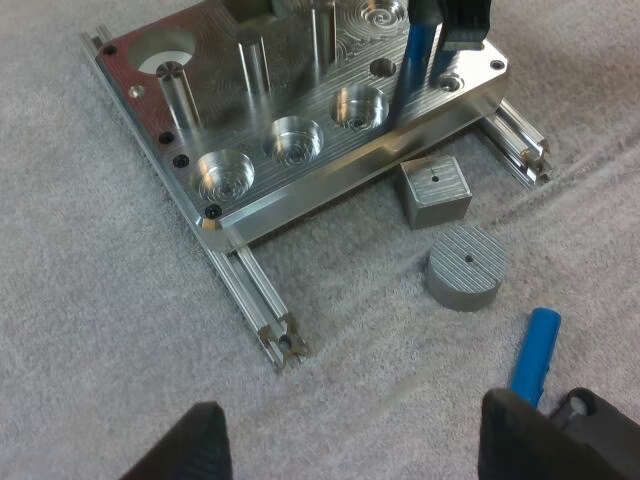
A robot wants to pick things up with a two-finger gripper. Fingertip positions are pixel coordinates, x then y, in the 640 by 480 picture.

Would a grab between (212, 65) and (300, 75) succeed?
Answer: Yes

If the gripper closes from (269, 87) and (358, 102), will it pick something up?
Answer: No

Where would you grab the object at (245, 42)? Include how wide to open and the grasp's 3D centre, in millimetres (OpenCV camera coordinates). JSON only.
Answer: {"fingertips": [[228, 76], [282, 68]], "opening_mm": 37, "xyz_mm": [-52, -120, 409]}

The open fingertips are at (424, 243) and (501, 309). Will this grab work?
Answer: Yes

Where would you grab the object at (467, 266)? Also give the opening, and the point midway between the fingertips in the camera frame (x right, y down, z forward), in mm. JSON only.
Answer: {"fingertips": [[412, 256], [514, 293]], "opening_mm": 70, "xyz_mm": [86, 16, 404]}

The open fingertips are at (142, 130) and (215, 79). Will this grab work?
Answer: Yes

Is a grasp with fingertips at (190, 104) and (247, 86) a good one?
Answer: No

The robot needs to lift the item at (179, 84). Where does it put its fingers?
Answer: [[151, 112], [210, 96]]

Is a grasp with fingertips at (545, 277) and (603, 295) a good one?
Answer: No

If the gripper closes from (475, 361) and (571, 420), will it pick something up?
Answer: No

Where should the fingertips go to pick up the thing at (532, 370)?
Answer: [[501, 343], [566, 368]]

